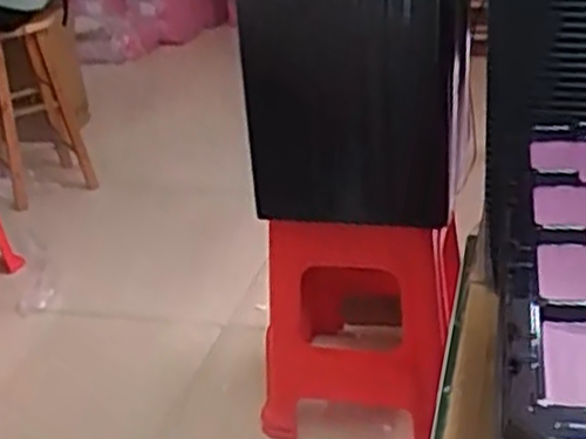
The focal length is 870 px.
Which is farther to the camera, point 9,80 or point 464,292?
point 9,80

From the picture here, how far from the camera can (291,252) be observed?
4.935 feet

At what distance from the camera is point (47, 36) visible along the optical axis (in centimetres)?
253.7

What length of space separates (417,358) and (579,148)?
1.179 meters

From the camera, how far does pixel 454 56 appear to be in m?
1.397

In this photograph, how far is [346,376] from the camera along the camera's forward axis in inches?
60.79

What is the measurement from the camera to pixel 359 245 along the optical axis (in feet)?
4.939

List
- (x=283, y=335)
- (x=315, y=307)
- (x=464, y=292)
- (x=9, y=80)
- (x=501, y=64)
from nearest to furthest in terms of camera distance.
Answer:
(x=464, y=292) → (x=501, y=64) → (x=283, y=335) → (x=315, y=307) → (x=9, y=80)

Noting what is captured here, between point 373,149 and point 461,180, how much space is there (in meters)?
0.187

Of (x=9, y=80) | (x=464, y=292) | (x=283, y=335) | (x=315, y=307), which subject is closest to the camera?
(x=464, y=292)

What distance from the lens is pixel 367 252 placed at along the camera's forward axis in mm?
1486

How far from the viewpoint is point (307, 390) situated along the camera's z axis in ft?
5.268

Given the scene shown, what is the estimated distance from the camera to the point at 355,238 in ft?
4.911

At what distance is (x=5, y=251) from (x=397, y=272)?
1268 millimetres

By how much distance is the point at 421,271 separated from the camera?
150.6cm

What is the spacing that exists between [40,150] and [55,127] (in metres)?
0.142

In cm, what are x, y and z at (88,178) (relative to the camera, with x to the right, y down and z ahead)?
(-62.3, -12.4, 270.6)

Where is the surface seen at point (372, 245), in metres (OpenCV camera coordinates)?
(0.135, 0.044, 1.481)

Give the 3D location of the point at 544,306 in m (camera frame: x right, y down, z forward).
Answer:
(0.124, 0.043, 0.424)

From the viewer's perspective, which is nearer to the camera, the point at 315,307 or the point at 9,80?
the point at 315,307

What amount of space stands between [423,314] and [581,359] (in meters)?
1.208

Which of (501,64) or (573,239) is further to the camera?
(501,64)

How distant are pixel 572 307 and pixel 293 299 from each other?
1.159 meters
